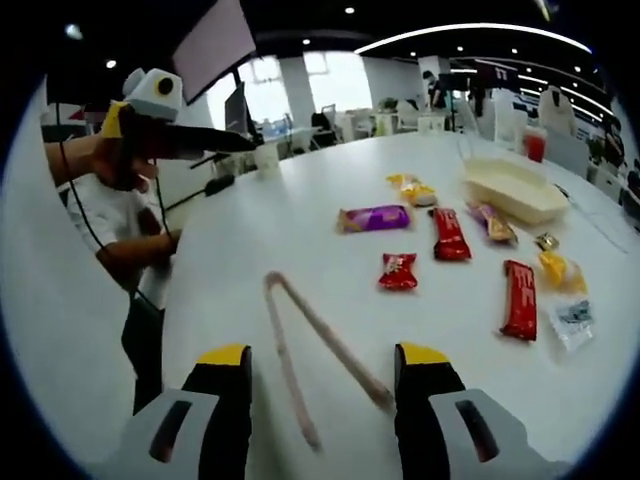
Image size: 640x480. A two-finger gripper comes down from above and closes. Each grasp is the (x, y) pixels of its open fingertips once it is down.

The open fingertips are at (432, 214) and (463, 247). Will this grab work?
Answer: No

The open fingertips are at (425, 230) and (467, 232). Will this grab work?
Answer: Yes

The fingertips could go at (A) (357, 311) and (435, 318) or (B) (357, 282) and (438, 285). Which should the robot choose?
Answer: B

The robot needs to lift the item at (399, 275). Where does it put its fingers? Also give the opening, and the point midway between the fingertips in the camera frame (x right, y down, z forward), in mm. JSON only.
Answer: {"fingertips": [[365, 271], [432, 272]], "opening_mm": 57, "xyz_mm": [62, 20, 168]}

